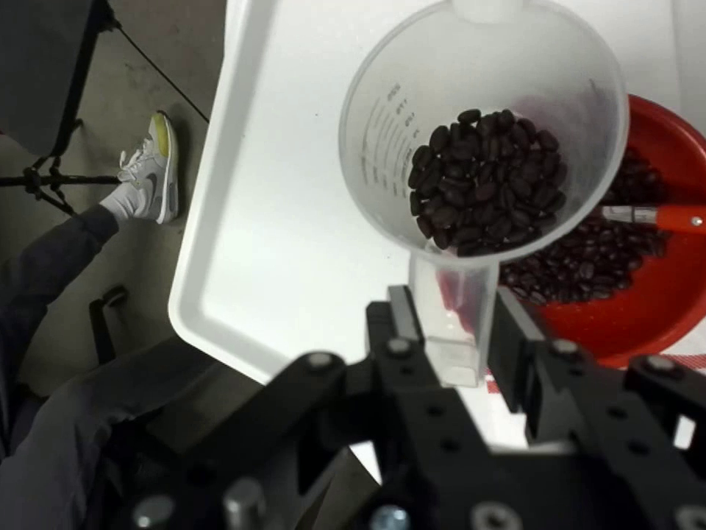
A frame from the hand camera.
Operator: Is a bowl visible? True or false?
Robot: true
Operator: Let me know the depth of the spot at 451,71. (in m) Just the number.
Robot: 0.170
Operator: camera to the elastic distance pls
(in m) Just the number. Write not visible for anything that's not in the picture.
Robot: not visible
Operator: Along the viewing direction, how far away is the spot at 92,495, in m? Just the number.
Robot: 1.027
